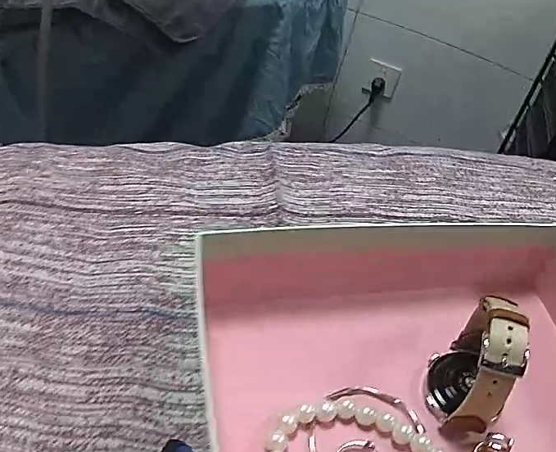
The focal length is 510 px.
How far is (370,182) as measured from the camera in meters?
0.342

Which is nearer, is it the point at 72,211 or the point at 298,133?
the point at 72,211

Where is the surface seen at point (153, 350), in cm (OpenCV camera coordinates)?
(-5.9, 5.5, 22.4)

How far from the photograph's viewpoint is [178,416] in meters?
0.201

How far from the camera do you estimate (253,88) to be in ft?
2.576

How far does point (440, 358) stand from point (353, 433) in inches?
2.27

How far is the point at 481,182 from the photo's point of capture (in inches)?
14.00

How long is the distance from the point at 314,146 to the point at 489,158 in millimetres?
147

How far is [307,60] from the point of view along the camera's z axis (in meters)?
0.903

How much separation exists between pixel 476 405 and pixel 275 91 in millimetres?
705

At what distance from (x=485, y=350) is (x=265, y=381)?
97 millimetres

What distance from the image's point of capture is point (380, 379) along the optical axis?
22.0 cm

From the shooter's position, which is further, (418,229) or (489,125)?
(489,125)

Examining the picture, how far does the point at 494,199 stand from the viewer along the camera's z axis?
340 mm

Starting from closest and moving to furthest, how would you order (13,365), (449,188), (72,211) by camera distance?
(13,365)
(72,211)
(449,188)

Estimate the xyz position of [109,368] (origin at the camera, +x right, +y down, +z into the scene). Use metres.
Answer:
(-0.078, 0.061, 0.213)

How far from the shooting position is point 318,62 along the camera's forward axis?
0.977 m

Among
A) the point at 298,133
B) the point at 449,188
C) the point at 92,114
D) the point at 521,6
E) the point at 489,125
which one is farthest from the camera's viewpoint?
the point at 298,133

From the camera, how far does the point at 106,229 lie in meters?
0.288

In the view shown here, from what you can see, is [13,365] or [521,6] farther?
[521,6]

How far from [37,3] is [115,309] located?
2.049 ft

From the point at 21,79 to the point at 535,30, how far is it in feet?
3.636

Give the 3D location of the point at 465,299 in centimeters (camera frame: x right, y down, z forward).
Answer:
(10.2, 3.9, 26.0)
